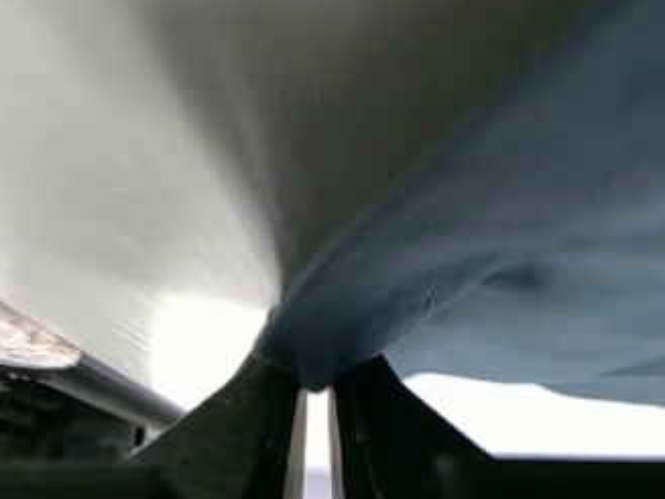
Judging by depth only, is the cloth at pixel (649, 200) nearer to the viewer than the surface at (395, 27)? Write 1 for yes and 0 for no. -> 0
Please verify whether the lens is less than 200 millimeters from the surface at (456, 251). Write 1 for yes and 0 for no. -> 1
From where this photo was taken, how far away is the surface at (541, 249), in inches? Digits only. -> 4.0
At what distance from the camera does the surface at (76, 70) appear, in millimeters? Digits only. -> 71
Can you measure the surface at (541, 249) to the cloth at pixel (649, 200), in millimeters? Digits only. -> 19
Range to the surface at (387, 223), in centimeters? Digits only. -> 9.4
